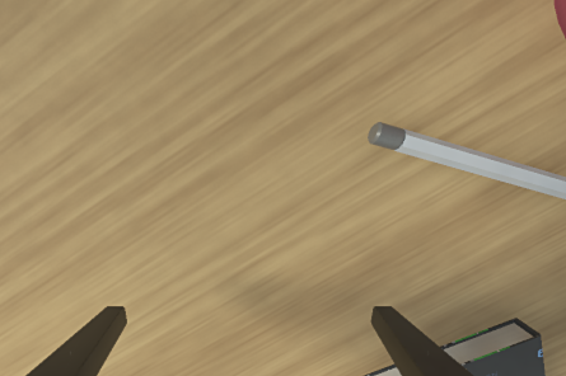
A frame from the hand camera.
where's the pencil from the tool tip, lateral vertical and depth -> 10 centimetres to the right, 5 centimetres up, 3 centimetres forward
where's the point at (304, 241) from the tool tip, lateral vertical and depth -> 3 centimetres to the right, 1 centimetre up, 4 centimetres forward
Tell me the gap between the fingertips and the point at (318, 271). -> 5 centimetres
